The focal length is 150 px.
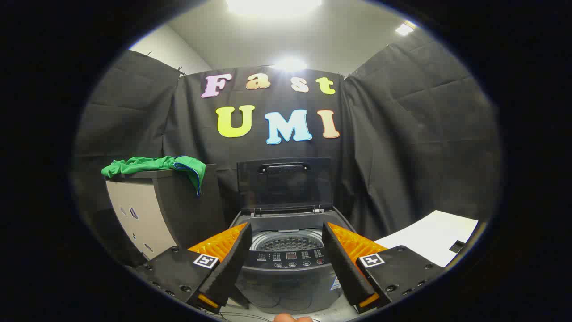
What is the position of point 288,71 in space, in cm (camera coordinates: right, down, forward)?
(-1.3, -111.2, 117.9)

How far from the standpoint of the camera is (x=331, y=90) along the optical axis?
1251mm

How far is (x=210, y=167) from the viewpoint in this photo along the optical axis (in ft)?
1.538

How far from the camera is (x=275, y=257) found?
29.4 centimetres

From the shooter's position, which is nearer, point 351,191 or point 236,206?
point 236,206

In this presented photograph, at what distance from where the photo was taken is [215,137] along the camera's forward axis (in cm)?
102.8

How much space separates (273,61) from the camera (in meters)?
1.495

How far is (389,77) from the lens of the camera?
704mm

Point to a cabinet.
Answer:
(147, 210)

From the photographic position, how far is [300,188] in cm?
52.8

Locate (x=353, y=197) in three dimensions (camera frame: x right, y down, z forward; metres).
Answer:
(0.566, 0.307, 1.186)

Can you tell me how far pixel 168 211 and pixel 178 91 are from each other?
1.389 meters

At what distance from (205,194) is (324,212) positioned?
1.386 feet

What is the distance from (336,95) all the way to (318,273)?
154.7 cm

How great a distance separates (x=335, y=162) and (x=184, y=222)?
44.75 inches

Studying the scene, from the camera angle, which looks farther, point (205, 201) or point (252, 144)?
point (252, 144)

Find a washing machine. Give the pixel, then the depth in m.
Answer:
(288,255), 0.300 m

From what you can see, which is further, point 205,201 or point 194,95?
point 194,95

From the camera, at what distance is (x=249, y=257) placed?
28.9cm
